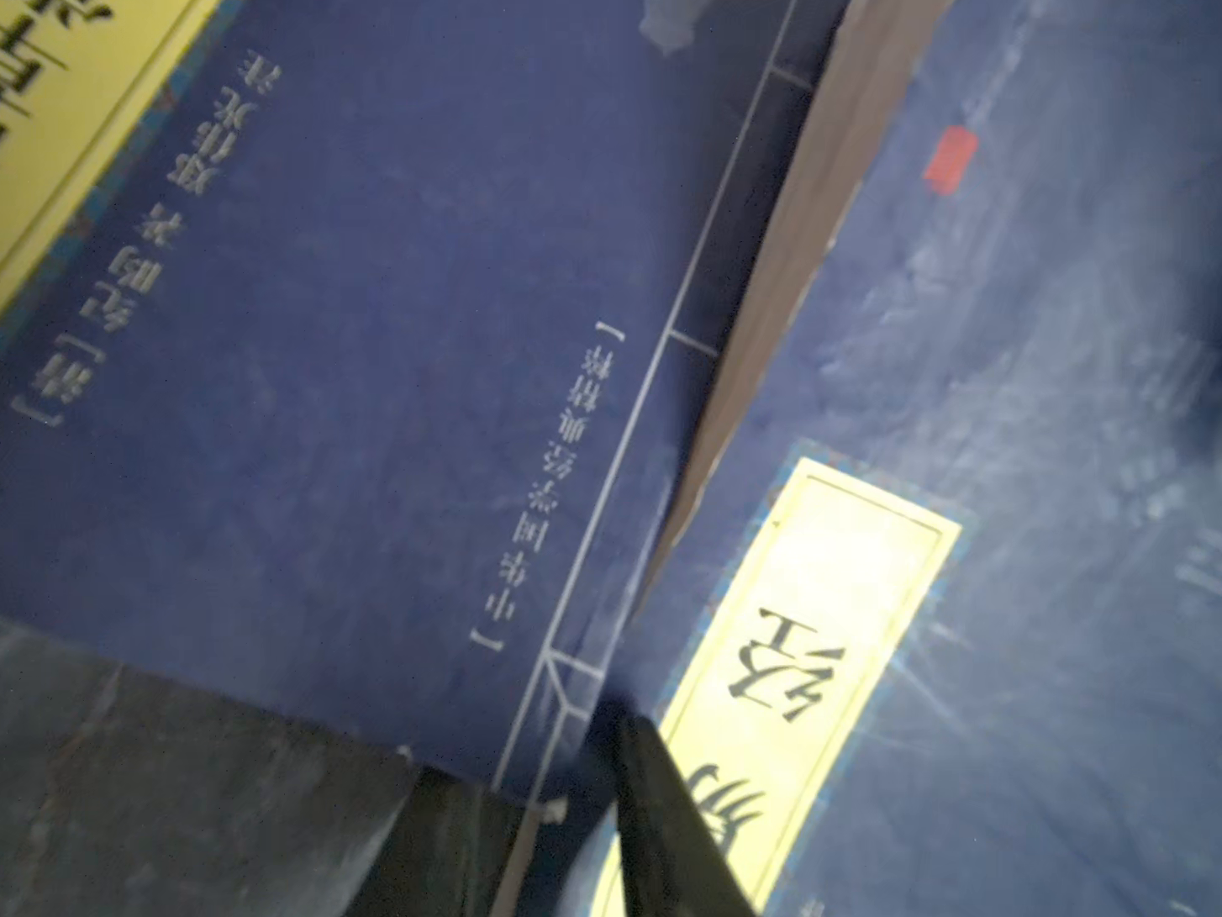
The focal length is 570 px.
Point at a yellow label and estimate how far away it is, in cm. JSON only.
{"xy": [845, 558], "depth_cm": 9.1}
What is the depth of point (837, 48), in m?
0.09
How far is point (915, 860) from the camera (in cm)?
9.2
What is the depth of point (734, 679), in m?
0.09
